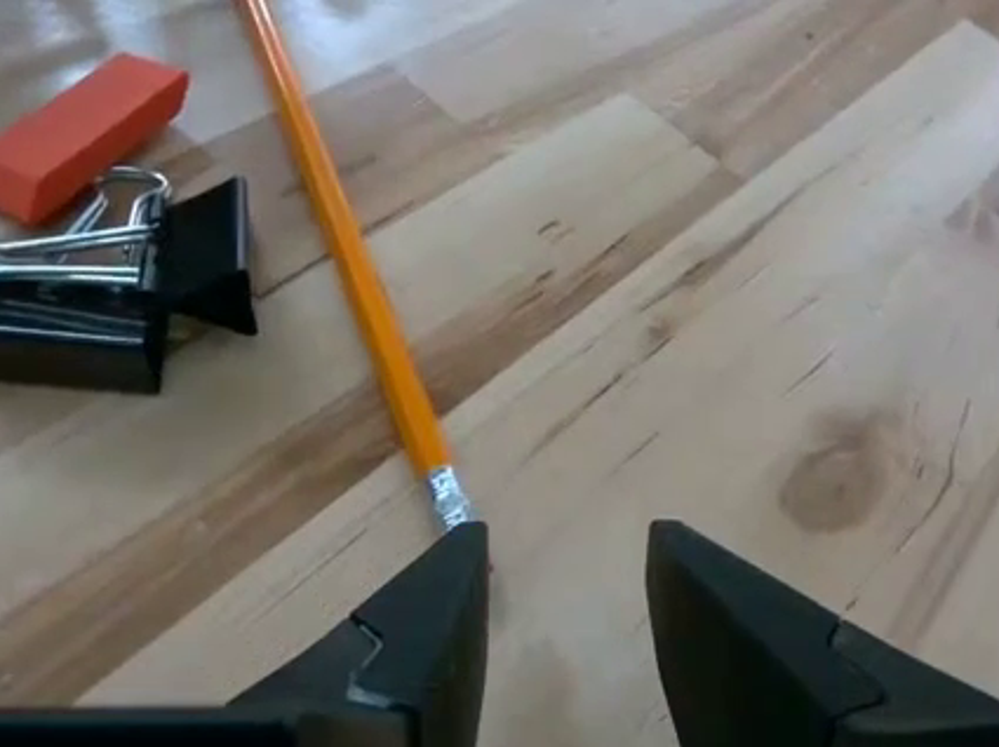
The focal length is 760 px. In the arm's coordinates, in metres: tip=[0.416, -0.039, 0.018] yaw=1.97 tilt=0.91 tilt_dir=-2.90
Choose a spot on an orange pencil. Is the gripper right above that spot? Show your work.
Orange pencil: at (410, 407)
Spot straight below the gripper: (541, 617)
Error right in the image ~ -0.024 m
Error up in the image ~ 0.037 m
Image right, in the arm's axes = (cos(yaw), sin(yaw)) = (cos(1.97), sin(1.97)) = (-0.389, 0.921)
Image up, in the arm's axes = (-sin(yaw), cos(yaw)) = (-0.921, -0.389)
Move = error right * image right + error up * image up = -0.024 * (-0.389, 0.921) + 0.037 * (-0.921, -0.389) = (-0.025, -0.036) m
Target = tip + move = (0.416, -0.039) + (-0.025, -0.036) = (0.391, -0.075) m
Distance to move = sqrt((-0.025)**2 + (-0.036)**2) = 0.044 m
Lined up (within 0.02 m)? 0.044 >= 0.02, so no
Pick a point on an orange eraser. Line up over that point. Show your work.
Orange eraser: at (34, 165)
Spot straight below the gripper: (541, 617)
Error right in the image ~ -0.101 m
Error up in the image ~ 0.080 m
Image right, in the arm's axes = (cos(yaw), sin(yaw)) = (cos(1.97), sin(1.97)) = (-0.389, 0.921)
Image up, in the arm's axes = (-sin(yaw), cos(yaw)) = (-0.921, -0.389)
Move = error right * image right + error up * image up = -0.101 * (-0.389, 0.921) + 0.080 * (-0.921, -0.389) = (-0.034, -0.124) m
Target = tip + move = (0.416, -0.039) + (-0.034, -0.124) = (0.382, -0.163) m
Distance to move = sqrt((-0.034)**2 + (-0.124)**2) = 0.129 m
Lined up before the move (within 0.02 m)? 0.129 >= 0.02, so no
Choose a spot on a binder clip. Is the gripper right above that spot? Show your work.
Binder clip: at (55, 320)
Spot straight below the gripper: (541, 617)
Error right in the image ~ -0.087 m
Error up in the image ~ 0.043 m
Image right, in the arm's axes = (cos(yaw), sin(yaw)) = (cos(1.97), sin(1.97)) = (-0.389, 0.921)
Image up, in the arm's axes = (-sin(yaw), cos(yaw)) = (-0.921, -0.389)
Move = error right * image right + error up * image up = -0.087 * (-0.389, 0.921) + 0.043 * (-0.921, -0.389) = (-0.006, -0.097) m
Target = tip + move = (0.416, -0.039) + (-0.006, -0.097) = (0.410, -0.136) m
Distance to move = sqrt((-0.006)**2 + (-0.097)**2) = 0.097 m
Lined up (within 0.02 m)? 0.097 >= 0.02, so no
